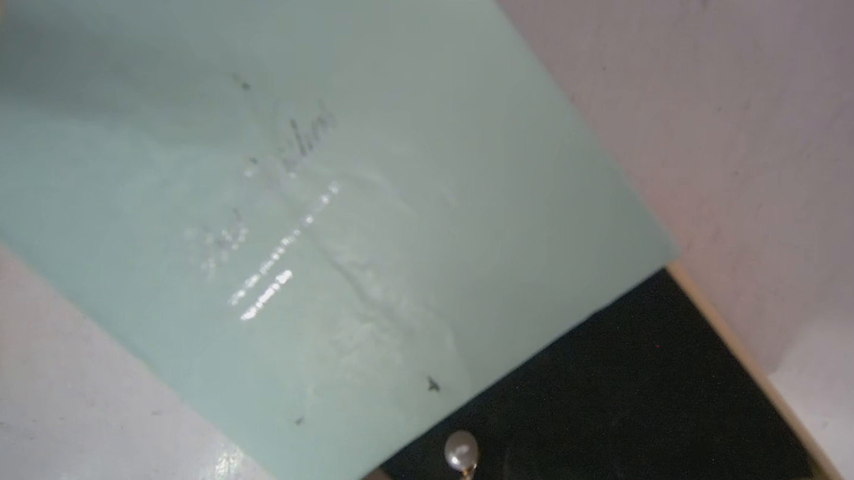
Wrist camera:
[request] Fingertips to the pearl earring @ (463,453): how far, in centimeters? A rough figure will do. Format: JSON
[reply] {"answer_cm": 2}
